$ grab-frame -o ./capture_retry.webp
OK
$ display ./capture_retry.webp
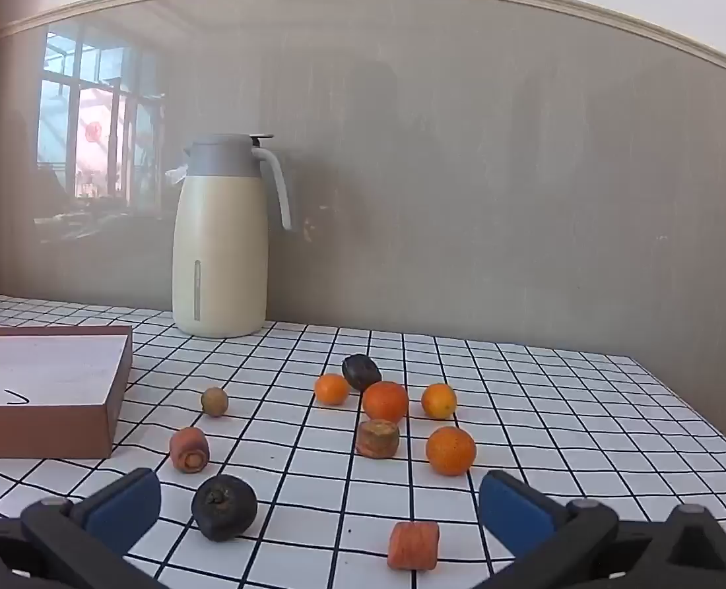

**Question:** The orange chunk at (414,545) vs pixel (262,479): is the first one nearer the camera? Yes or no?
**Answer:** Yes

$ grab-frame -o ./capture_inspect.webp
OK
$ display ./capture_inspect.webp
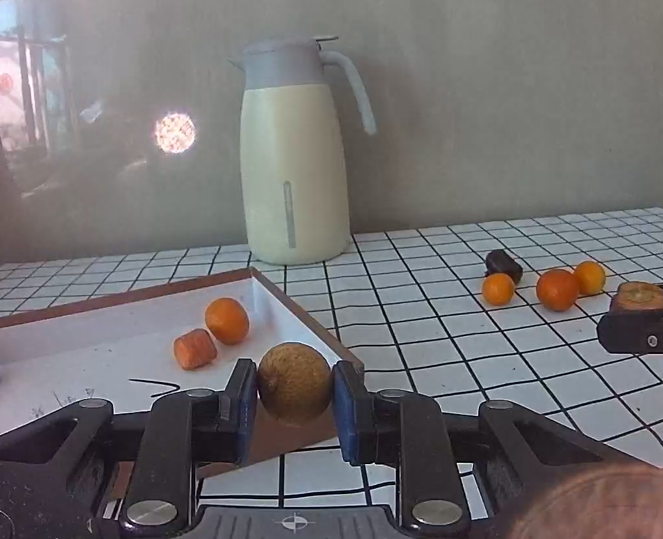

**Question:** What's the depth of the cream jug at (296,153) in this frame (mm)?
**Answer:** Approximately 549 mm

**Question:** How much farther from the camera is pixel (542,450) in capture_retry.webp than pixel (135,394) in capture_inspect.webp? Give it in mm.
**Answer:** 71 mm

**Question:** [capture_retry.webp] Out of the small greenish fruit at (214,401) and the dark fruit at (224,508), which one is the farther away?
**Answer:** The small greenish fruit

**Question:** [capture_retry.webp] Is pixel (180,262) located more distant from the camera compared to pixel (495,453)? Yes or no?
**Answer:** Yes

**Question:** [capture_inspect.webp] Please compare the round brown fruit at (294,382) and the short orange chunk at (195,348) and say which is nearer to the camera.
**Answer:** The round brown fruit

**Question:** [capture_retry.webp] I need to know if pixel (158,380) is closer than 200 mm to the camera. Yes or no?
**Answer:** No

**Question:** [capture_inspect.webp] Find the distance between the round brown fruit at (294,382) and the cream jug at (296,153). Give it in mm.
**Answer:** Approximately 446 mm

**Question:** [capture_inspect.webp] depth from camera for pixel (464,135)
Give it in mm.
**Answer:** Approximately 694 mm

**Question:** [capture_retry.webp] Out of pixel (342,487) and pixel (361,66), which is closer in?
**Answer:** Pixel (342,487)

